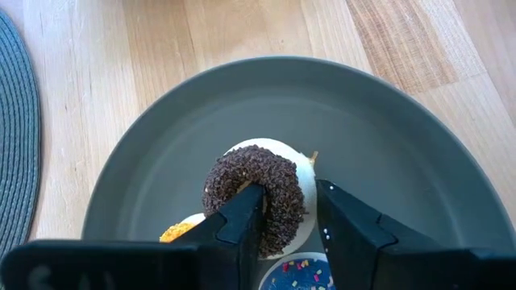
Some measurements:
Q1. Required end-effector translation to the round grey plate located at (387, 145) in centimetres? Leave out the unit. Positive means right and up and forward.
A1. 5.7, 0.9, 3.4

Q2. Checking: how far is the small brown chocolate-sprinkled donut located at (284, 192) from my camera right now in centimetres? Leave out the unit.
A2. 10.5

